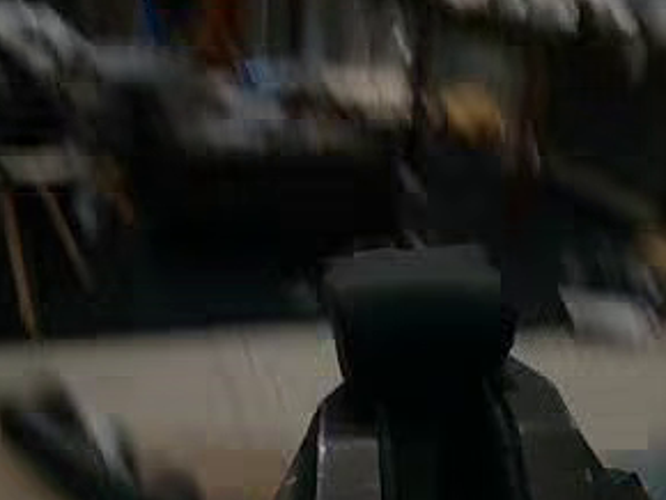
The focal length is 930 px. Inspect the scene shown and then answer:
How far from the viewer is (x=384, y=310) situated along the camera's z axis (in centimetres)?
9.5

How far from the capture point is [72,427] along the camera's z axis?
1.440 feet

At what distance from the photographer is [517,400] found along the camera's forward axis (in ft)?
0.29

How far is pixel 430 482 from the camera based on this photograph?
0.288 feet

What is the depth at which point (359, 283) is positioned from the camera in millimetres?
98

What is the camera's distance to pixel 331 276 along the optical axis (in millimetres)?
104

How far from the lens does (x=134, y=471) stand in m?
0.40
